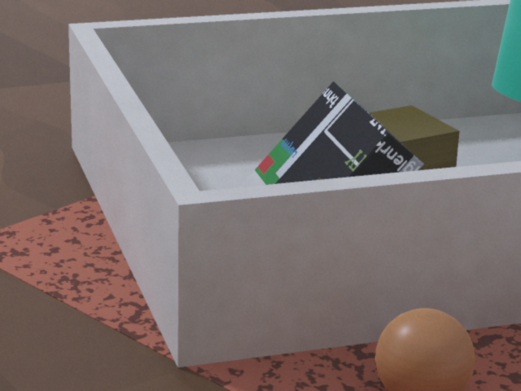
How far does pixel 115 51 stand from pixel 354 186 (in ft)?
0.829

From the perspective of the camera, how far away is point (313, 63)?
2.700ft

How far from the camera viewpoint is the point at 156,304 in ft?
2.017

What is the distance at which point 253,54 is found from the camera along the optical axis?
2.655 feet

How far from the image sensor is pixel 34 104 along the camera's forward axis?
87.9cm

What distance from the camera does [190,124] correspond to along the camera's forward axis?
815mm

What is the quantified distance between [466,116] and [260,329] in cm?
32.6

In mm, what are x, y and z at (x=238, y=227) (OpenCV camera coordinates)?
(-9, 13, 566)

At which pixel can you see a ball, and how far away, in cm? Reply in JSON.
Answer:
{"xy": [425, 353], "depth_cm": 53.8}

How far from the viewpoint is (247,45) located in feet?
2.644

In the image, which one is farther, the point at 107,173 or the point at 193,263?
the point at 107,173

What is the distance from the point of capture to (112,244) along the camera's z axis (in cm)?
69.2

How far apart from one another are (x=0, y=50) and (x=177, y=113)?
0.738 ft

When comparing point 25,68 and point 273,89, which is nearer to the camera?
point 273,89

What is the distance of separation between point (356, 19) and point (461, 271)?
255 millimetres

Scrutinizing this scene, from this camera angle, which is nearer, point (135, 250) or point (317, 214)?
point (317, 214)

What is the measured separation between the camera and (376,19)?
82.4cm

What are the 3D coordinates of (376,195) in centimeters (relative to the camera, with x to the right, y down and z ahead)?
(4.9, 0.0, 58.0)
